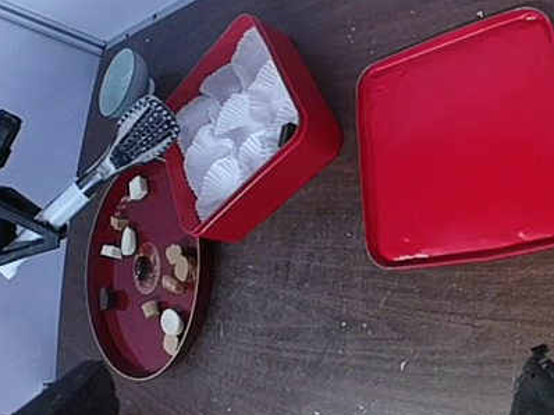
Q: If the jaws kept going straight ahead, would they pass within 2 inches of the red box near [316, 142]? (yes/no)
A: No
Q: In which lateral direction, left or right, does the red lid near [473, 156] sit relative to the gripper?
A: Right
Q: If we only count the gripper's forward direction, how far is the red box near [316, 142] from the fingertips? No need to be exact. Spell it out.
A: Thirteen inches
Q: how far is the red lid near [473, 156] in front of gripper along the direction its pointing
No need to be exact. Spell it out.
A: Ten inches
